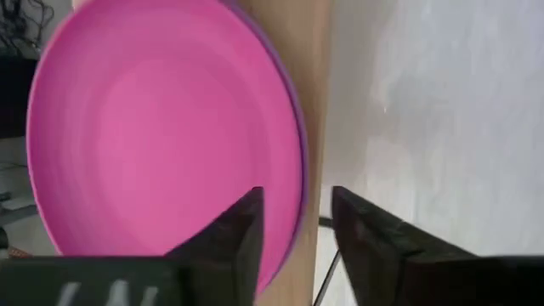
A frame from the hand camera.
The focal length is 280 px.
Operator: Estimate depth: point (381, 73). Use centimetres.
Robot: 26.1 cm
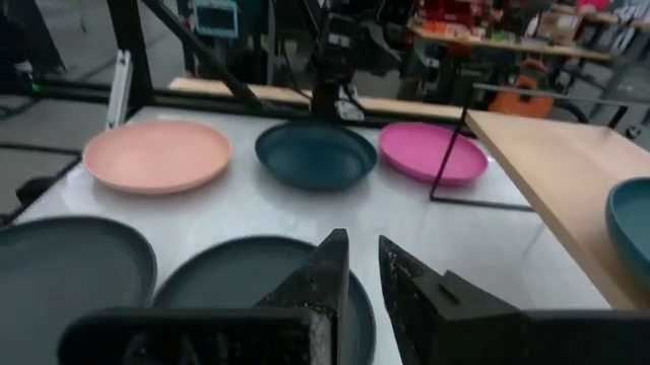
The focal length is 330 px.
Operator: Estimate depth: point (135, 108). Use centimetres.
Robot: 62.4 cm
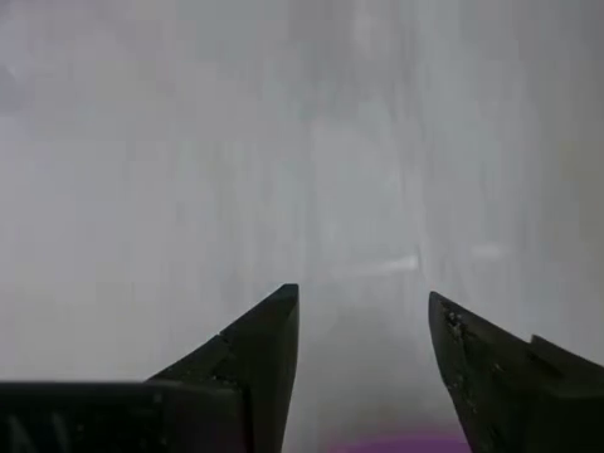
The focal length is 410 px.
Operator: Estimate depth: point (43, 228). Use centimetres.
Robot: 23.8 cm
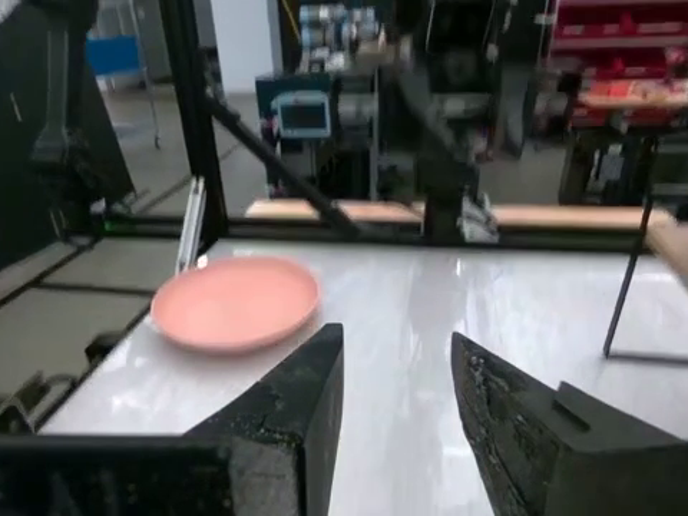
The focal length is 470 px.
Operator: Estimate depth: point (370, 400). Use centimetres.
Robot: 43.1 cm
